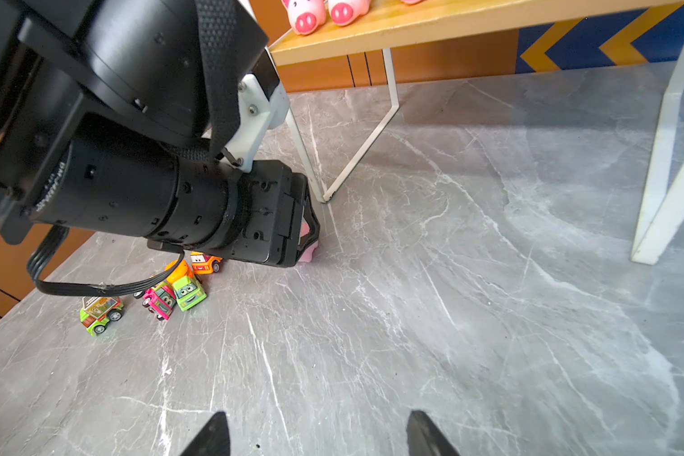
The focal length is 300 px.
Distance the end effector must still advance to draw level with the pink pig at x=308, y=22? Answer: 24 cm
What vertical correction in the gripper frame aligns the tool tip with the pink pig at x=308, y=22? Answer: up 13 cm
